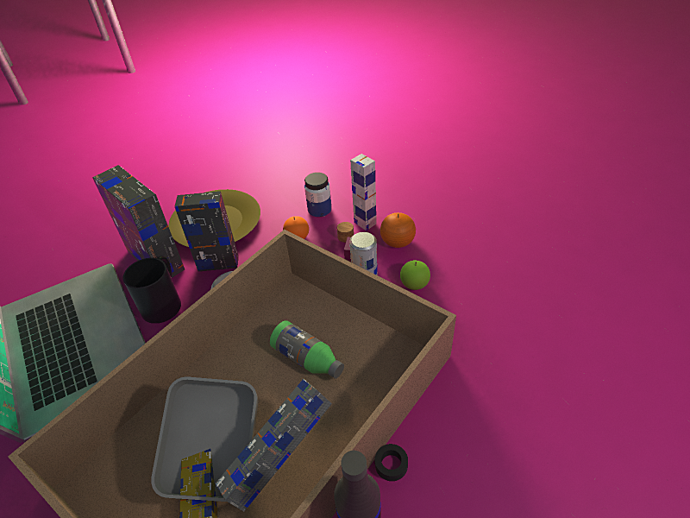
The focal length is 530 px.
[request] Depth of the bottle @ <356, 489> from the viewer (cm)?
[reply] Roughly 63.5 cm from the viewpoint.
[request] Tell me how far it is between the bottle @ <356, 489> and the mug @ <156, 295>. [cm]
[reply] It's about 59.3 cm.
[request] Estimate the camera's range to the mug @ <156, 295>. [cm]
[reply] 103.7 cm from the camera.
[request] how far between the box @ <363, 191> and the spot at pixel <23, 152>
[cm]
[reply] I'd say 111.2 cm.
[request] If I'm looking through this camera, how far away is the box @ <363, 191> (cm)?
[reply] Its depth is about 117.4 cm.
[request] Which has more distance from the camera: the spot at pixel <23, 152> or the spot at pixel <36, 374>?
[reply] The spot at pixel <23, 152>, it's more distant.
